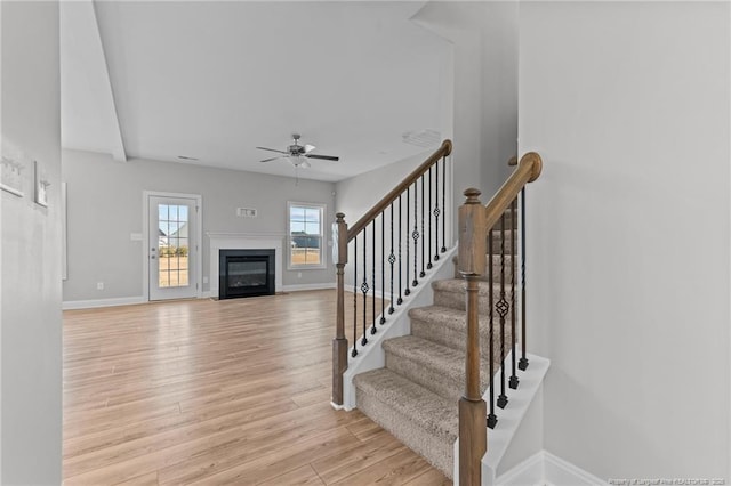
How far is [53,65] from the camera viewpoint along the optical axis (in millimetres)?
1226

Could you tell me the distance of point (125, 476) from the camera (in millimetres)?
1576

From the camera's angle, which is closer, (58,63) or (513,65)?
(58,63)

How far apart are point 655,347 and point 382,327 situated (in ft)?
4.81

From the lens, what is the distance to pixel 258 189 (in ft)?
24.1

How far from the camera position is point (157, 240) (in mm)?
6305

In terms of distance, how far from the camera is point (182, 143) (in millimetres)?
5258

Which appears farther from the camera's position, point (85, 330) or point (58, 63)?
point (85, 330)

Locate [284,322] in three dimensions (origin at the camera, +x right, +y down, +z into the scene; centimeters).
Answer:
(-107, 105, 462)

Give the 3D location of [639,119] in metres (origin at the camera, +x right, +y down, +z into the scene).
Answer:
(1.01, -0.46, 1.29)

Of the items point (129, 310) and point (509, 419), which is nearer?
point (509, 419)

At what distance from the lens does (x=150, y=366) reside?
2.95m

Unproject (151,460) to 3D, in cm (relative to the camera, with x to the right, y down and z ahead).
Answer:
(-104, 106, 169)

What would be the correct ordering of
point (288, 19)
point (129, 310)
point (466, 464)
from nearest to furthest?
1. point (466, 464)
2. point (288, 19)
3. point (129, 310)

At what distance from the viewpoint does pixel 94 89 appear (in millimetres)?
3365

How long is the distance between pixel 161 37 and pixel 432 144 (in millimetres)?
3746

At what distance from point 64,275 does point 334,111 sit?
5046mm

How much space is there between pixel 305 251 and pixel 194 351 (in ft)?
15.4

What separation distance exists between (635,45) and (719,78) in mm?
304

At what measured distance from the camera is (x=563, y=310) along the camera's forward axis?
1.51m

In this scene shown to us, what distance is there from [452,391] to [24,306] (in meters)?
1.74

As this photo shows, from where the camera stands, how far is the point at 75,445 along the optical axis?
1.81m

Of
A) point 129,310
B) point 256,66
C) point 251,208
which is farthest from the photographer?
point 251,208
